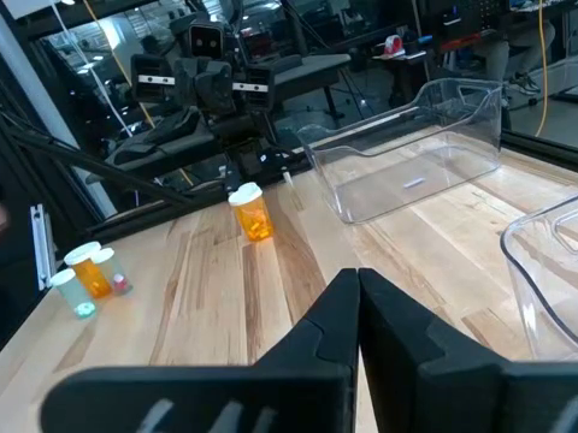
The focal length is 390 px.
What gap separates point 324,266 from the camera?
428 mm

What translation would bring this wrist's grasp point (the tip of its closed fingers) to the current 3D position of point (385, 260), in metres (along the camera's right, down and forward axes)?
(0.081, 0.027, 0.289)

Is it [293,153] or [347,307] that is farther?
[293,153]

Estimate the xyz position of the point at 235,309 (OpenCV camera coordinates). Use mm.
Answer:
(-55, 97, 411)

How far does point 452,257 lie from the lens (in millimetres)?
363

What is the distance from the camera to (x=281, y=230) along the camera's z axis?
1.789 feet

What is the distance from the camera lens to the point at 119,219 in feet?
2.573

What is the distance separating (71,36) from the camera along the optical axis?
11.608 ft

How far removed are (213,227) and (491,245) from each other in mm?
421

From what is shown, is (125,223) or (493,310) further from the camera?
(125,223)

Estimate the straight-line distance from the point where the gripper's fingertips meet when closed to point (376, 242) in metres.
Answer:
0.335

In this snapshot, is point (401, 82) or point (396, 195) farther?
point (401, 82)

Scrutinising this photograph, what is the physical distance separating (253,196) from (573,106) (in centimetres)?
325.8

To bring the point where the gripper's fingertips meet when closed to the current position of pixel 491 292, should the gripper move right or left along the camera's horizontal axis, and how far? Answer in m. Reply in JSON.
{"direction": "right", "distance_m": 0.146}

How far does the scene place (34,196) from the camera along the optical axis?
0.693 metres

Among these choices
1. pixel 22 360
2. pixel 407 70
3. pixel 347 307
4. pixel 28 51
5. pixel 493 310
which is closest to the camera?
pixel 347 307

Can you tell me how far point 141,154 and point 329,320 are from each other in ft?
3.536

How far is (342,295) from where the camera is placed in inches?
3.34

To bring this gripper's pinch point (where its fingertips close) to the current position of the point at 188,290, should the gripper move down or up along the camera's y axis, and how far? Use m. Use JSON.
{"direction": "down", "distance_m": 0.071}

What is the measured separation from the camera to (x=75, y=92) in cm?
366.2

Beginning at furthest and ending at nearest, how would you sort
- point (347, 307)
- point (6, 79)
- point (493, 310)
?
point (6, 79) > point (493, 310) > point (347, 307)

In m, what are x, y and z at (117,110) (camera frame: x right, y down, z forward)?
(-1.571, -0.983, 3.718)

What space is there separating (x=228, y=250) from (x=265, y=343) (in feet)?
0.701

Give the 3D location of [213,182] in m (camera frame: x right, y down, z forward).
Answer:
(-0.151, -0.070, 0.812)

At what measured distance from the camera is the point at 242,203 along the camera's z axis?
516mm

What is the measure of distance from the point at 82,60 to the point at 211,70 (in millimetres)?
3760

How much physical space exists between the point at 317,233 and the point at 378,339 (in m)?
0.422
